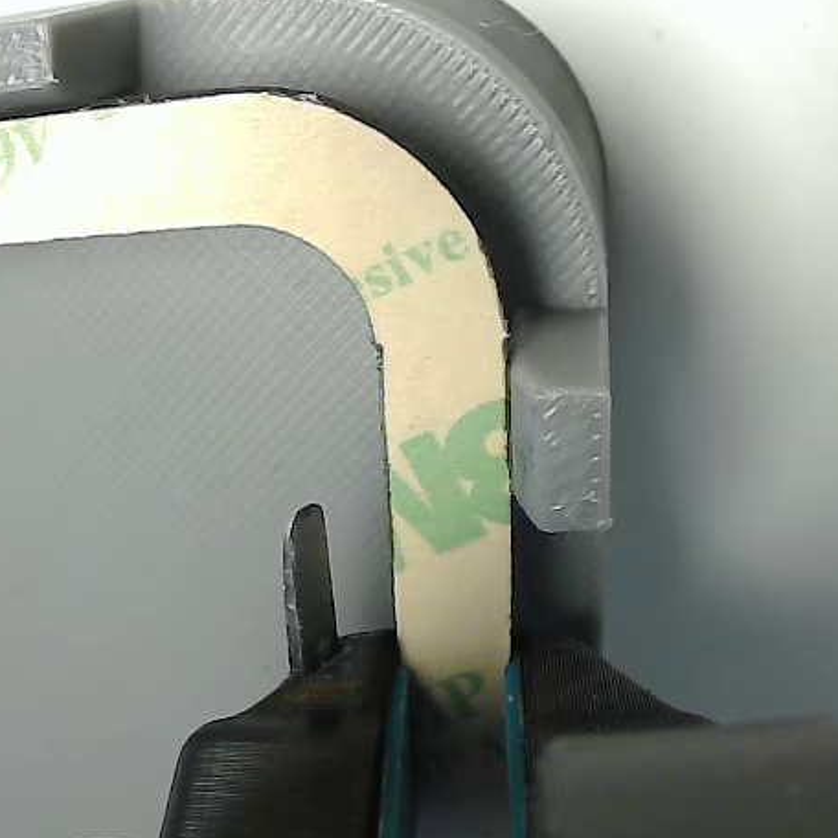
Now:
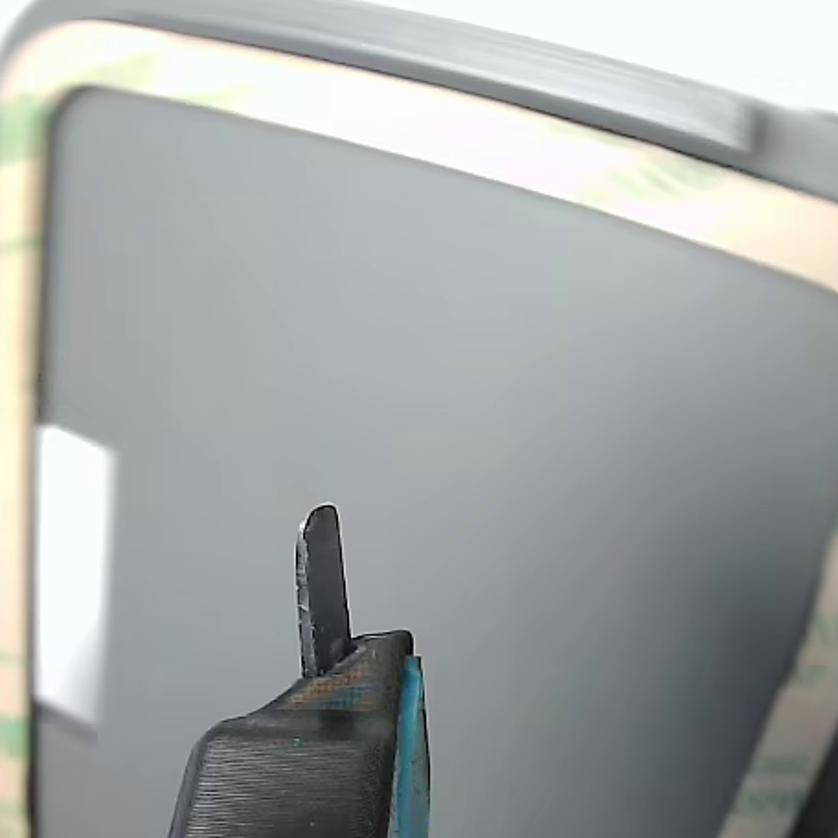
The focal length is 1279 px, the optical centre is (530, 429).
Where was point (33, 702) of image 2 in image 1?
out of view
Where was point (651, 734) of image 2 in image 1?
out of view
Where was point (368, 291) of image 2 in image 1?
out of view
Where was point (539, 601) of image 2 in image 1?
[104, 727]
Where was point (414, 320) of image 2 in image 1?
out of view
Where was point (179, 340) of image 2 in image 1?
out of view
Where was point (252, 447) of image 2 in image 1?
out of view
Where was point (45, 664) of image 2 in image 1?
out of view
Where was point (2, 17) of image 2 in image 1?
out of view
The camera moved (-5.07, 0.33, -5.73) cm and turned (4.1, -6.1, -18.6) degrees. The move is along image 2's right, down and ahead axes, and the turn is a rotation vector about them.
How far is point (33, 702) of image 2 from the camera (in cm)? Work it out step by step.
In image 1: out of view, so can't triangulate
Depth by eye: about 24.1 cm
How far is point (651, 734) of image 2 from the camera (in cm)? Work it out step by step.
In image 1: out of view, so can't triangulate
Depth by eye: about 20.9 cm
